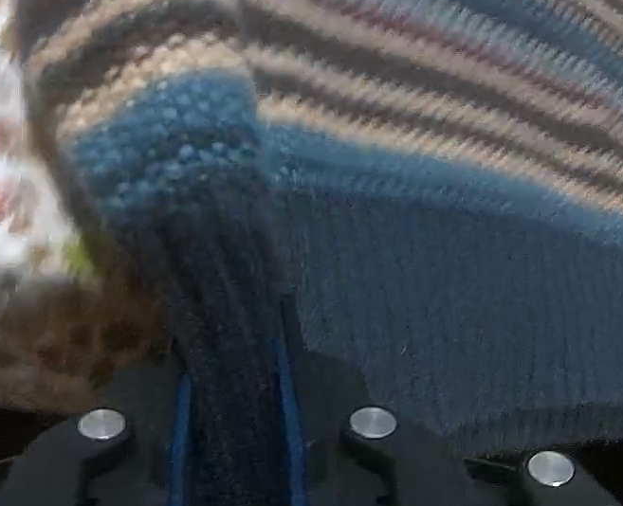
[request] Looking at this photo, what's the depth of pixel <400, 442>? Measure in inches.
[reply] Approx. 3.0 inches.
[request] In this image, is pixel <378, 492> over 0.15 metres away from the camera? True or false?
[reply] False.
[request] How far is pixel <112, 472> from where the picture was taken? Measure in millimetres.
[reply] Approx. 70 millimetres.
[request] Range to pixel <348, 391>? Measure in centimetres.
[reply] Approx. 9.1 centimetres.
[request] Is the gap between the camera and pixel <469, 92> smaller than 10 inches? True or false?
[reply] True.
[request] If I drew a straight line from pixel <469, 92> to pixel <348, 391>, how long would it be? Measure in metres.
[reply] Approx. 0.138 metres.
